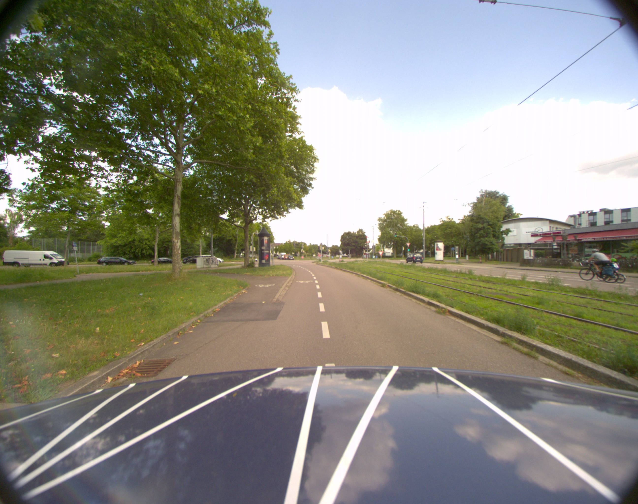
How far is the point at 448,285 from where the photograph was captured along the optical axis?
437 inches

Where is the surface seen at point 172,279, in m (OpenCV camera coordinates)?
(-7.12, 1.22, 10.78)

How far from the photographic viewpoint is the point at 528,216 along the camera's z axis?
50341mm

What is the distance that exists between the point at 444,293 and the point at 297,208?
52.4ft

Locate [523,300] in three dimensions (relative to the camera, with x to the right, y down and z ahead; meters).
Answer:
(6.93, 1.56, 7.63)

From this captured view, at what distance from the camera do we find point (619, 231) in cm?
2053

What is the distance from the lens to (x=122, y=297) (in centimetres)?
755

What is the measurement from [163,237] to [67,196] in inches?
1024

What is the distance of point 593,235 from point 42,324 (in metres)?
37.7

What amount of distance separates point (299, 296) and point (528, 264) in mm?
29820

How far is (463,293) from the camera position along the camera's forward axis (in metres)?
8.88

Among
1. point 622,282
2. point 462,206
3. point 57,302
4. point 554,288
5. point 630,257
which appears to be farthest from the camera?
point 462,206

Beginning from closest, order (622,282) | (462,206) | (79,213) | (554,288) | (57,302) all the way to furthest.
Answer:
(57,302) < (554,288) < (622,282) < (79,213) < (462,206)

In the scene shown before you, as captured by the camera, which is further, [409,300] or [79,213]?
[79,213]

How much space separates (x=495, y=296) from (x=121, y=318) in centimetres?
1180

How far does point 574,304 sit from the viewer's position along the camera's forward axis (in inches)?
281

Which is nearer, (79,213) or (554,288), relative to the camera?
(554,288)

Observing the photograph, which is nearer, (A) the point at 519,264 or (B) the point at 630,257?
(B) the point at 630,257

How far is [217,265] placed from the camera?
31540 millimetres

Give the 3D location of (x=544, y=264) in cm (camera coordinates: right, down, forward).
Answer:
(2391, 105, 2387)

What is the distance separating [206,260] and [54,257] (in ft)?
83.2

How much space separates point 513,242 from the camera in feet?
174

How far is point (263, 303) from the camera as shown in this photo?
7.75 m
